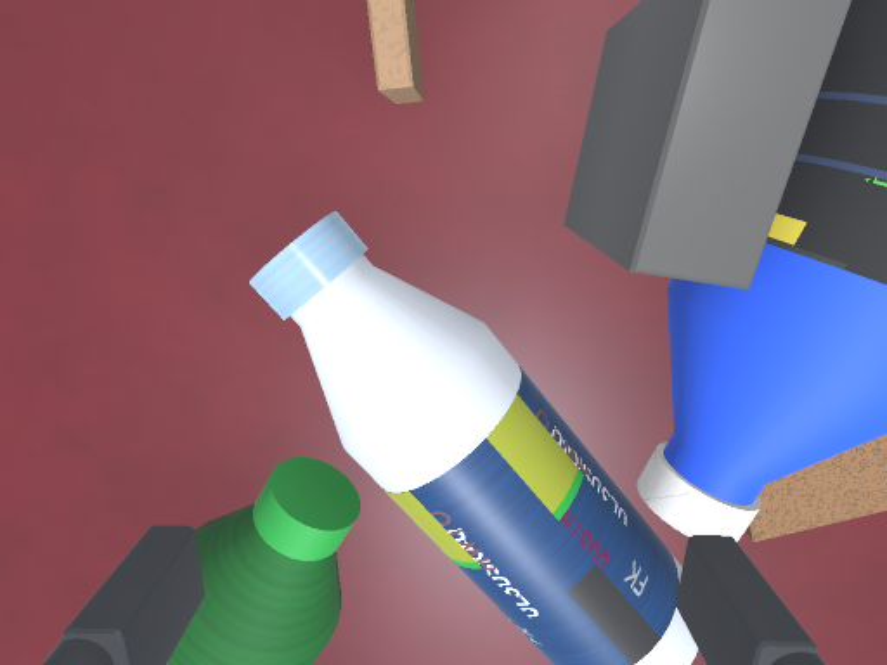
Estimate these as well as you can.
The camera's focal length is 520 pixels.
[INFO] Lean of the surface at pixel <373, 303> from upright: 44 deg
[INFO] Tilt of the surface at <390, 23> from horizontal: 0 deg
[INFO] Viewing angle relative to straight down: 19 deg
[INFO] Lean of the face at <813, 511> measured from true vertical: 90 deg
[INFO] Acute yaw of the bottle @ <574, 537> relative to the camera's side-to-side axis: 51 deg
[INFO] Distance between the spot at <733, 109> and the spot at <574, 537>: 10.6 cm
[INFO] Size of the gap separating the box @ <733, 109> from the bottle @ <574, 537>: 3.5 cm
